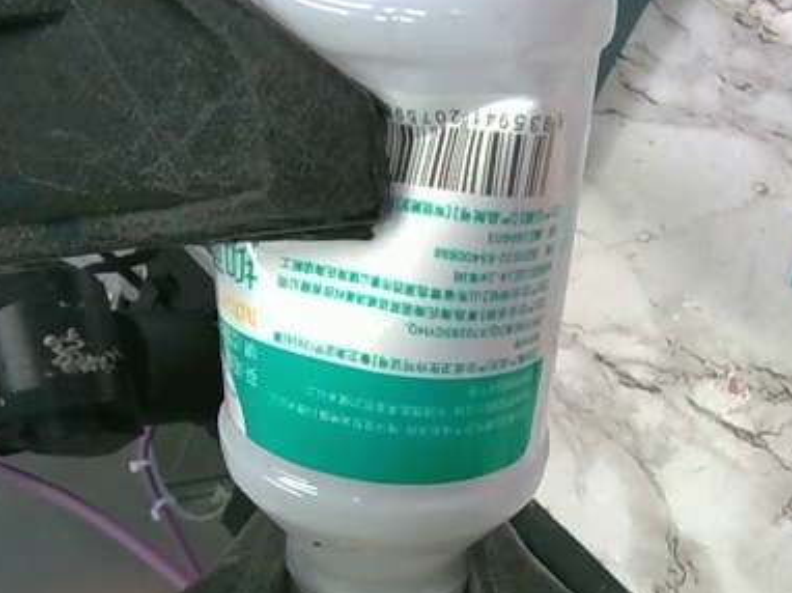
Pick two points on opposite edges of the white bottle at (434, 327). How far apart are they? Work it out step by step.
True span ≈ 4.1 cm
Edge pixels: (217, 305), (555, 340)
Span in the image = sqrt((555 - 217)^2 + (340 - 305)^2) = 340 px
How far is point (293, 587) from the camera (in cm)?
10.5
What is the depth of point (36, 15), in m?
0.077
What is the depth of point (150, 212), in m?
0.083
